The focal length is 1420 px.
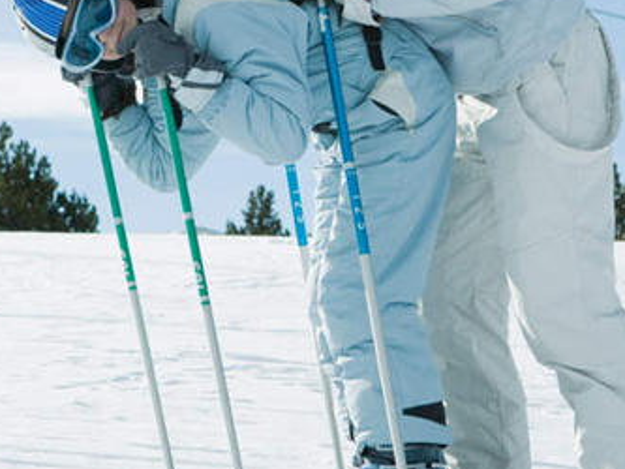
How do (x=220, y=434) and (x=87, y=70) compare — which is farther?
(x=220, y=434)

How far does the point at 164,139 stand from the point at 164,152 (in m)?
0.03

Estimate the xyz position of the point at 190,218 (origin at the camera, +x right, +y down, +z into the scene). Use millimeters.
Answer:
(-307, -41, 3571)

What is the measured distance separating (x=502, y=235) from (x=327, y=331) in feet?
1.63

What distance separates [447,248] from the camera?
3.85 m

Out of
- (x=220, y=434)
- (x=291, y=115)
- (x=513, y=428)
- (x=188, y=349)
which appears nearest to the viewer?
(x=291, y=115)

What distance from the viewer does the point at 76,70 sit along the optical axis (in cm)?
344

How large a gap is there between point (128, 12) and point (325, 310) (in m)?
0.86

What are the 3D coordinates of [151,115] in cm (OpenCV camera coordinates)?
(-42, -31, 371)

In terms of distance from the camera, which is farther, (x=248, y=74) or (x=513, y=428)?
(x=513, y=428)

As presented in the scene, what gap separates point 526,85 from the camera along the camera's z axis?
351cm

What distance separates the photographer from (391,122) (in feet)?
11.4

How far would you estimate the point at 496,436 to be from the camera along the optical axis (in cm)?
388

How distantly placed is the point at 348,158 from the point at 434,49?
0.43 m

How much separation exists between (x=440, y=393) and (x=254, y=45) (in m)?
0.93

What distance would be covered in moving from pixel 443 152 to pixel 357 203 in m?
0.35

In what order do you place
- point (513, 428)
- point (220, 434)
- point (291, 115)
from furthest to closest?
point (220, 434) → point (513, 428) → point (291, 115)

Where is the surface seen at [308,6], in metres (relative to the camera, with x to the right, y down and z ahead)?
(-0.01, -0.55, 3.43)

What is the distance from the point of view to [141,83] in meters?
3.60

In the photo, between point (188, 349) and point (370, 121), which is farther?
point (188, 349)

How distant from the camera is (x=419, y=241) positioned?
348 cm

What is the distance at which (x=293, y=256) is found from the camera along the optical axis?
44.7 ft

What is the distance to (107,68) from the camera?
3493 mm
